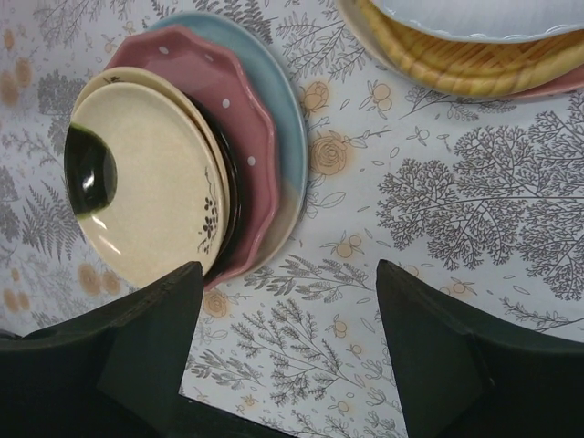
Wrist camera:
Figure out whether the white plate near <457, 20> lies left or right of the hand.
right
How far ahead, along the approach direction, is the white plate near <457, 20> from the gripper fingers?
74 millimetres
